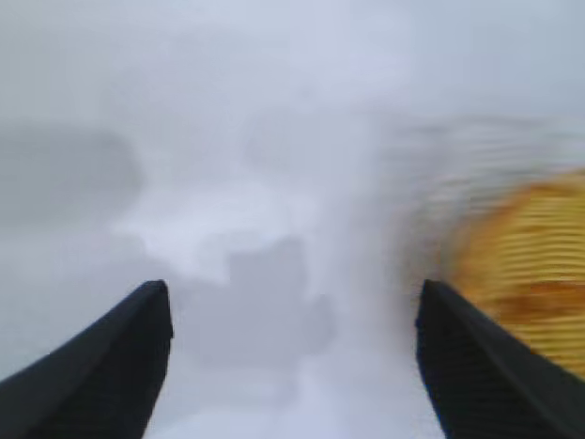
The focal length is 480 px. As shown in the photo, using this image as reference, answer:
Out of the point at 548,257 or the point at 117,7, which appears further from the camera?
the point at 548,257

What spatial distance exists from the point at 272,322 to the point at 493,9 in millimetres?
177

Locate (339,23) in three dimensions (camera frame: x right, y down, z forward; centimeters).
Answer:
(2.0, -8.2, 20.0)

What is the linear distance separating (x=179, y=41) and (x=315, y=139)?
0.207 feet

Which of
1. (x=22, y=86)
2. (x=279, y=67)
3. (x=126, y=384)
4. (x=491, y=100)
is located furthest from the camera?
(x=491, y=100)

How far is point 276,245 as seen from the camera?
0.624ft

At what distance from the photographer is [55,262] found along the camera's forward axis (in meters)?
0.165

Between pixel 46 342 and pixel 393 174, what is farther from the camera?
pixel 393 174

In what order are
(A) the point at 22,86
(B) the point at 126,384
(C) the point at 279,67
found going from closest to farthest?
(B) the point at 126,384
(A) the point at 22,86
(C) the point at 279,67

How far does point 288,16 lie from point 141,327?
0.141 meters

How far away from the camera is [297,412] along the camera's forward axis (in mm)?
193

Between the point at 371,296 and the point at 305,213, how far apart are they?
0.148 ft

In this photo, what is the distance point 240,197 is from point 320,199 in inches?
1.30

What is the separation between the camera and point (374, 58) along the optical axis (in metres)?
0.206

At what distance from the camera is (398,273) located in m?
0.208

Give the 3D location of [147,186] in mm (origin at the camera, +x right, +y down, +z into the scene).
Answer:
(-52, -12, 174)

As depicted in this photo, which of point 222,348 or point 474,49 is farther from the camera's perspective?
point 474,49

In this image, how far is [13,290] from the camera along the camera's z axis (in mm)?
161

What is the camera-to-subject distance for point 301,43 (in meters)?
0.195

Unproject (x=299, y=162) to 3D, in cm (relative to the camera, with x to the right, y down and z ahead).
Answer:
(0.3, -2.3, 19.4)

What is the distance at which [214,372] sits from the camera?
182 millimetres

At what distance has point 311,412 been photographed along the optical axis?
0.639ft

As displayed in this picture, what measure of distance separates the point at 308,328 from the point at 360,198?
57 mm
